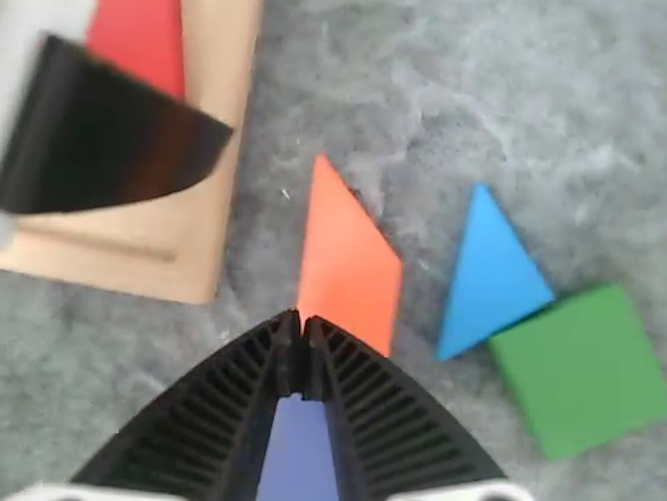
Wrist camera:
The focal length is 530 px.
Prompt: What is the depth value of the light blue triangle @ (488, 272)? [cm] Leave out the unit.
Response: 13.6

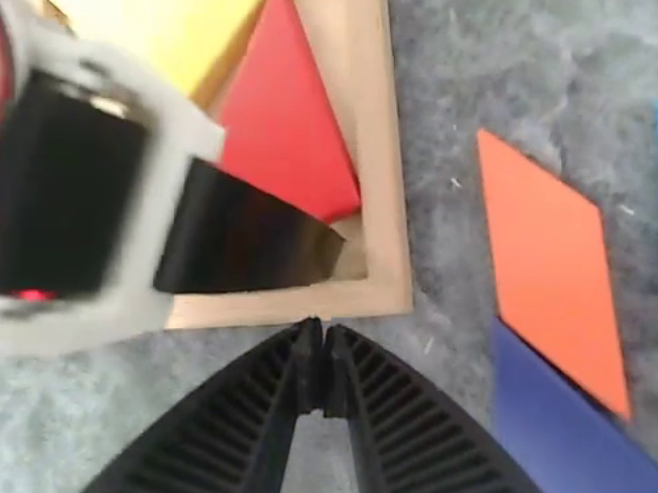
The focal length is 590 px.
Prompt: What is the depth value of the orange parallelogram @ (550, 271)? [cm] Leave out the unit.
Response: 13.6

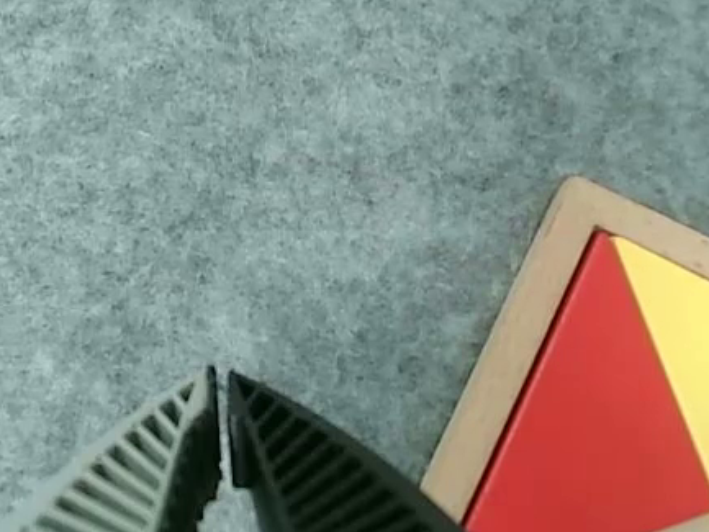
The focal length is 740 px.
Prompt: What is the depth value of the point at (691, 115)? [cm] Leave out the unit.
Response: 20.5

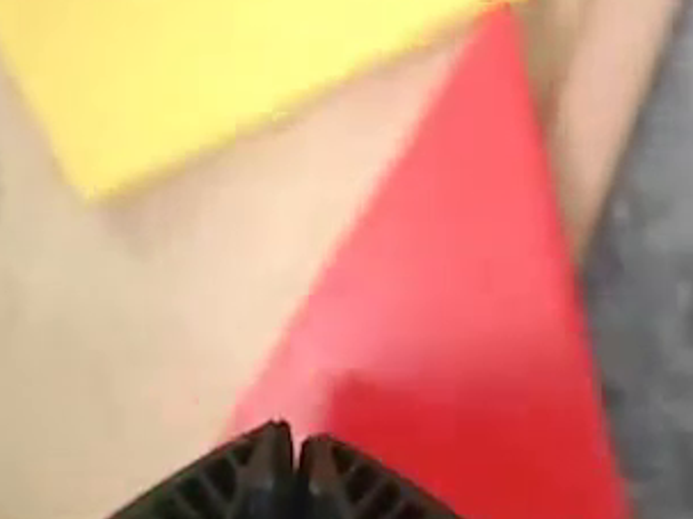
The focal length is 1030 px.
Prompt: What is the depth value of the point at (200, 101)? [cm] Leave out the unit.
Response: 13.5

